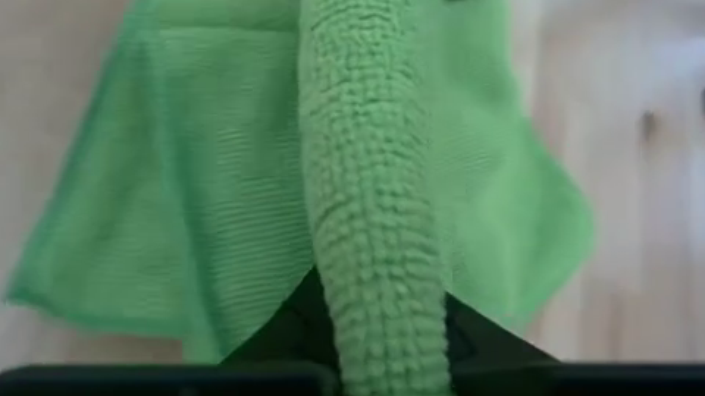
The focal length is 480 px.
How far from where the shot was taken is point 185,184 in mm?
146

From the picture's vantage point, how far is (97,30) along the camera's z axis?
15.3cm

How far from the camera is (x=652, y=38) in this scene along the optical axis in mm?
343

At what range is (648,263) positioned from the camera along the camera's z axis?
0.907 feet

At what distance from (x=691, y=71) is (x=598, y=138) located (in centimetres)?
14.0

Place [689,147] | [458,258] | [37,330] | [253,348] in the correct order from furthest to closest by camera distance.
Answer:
[689,147], [458,258], [37,330], [253,348]

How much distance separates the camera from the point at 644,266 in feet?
0.897

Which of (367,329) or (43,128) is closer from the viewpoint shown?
(367,329)

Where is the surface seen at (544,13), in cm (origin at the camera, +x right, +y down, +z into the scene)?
(11.2, -10.9, 28.6)

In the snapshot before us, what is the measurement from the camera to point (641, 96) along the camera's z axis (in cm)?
31.7

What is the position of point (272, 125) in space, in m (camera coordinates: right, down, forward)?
(-0.026, -0.024, 0.153)

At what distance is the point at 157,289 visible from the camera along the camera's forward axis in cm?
14.2

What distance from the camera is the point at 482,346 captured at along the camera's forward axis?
0.064m

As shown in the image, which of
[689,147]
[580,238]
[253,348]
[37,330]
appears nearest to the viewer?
[253,348]

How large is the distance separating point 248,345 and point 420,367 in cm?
2.3

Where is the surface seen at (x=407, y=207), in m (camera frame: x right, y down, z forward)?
(0.009, 0.001, 0.076)

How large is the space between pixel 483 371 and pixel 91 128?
139 mm

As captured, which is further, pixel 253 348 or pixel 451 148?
pixel 451 148

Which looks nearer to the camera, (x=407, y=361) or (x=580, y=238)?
(x=407, y=361)

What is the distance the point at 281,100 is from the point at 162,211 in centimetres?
5.3

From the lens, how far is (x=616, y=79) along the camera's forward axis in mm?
307

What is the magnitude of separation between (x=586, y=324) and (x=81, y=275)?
222 millimetres
